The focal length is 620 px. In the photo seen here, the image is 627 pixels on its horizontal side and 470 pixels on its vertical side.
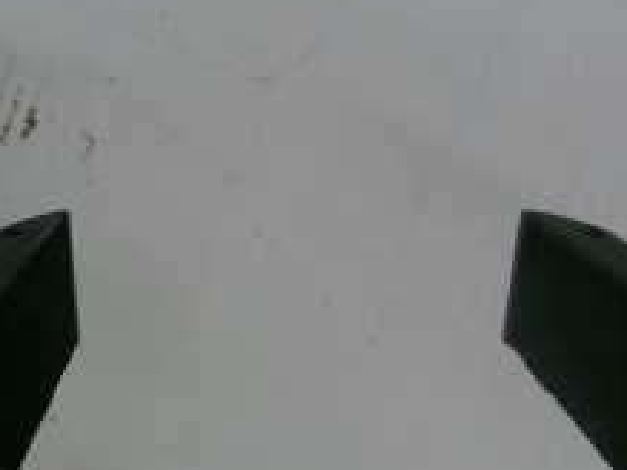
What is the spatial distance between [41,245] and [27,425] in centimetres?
2.4

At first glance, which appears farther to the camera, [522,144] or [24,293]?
[522,144]

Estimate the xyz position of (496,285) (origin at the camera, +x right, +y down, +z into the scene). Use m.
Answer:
(0.079, 0.022, 0.285)

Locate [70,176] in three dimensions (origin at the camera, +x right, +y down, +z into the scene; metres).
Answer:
(-0.119, -0.029, 0.292)

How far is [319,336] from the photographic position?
0.289m

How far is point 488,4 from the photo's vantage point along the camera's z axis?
0.283m

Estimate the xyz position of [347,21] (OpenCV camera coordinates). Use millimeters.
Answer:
(15, -98, 286)

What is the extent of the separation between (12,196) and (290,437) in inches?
7.01

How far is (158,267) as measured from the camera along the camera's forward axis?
0.291 meters

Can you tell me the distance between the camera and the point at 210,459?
292 mm

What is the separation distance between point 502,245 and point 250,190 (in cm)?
11.4

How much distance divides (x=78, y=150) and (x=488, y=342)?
21.0cm

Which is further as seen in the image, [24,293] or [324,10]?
[324,10]

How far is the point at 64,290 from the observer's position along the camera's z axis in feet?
0.312

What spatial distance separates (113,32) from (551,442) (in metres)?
0.273

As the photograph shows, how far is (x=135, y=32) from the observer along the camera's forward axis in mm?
290

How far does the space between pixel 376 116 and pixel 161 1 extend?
0.382 ft

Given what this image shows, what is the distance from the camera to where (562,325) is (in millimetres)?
96

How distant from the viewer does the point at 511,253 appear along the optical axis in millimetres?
285

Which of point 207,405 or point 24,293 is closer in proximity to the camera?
point 24,293

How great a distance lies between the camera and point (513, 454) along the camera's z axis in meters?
0.286
